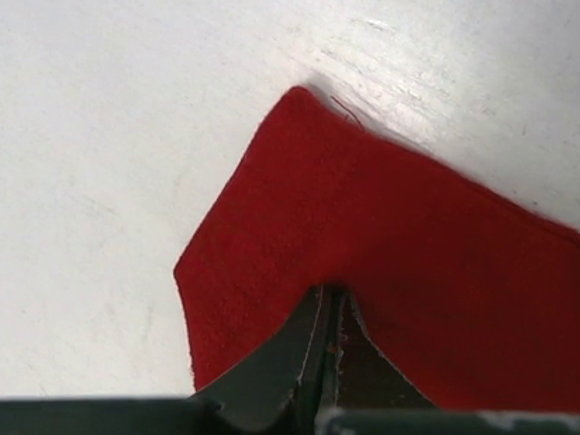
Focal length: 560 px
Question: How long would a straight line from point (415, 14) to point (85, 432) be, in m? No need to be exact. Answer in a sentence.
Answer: Point (85, 432) lies at a distance from point (415, 14) of about 0.10 m.

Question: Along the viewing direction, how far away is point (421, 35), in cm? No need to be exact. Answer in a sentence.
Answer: The camera is separated from point (421, 35) by 11 cm.

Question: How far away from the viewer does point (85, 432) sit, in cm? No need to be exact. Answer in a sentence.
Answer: Point (85, 432) is at a depth of 3 cm.

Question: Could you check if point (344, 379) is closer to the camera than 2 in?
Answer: No

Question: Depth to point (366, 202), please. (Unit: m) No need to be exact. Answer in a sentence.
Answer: The distance between the lens and point (366, 202) is 0.13 m.

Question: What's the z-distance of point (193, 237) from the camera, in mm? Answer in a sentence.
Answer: Point (193, 237) is at a depth of 162 mm.

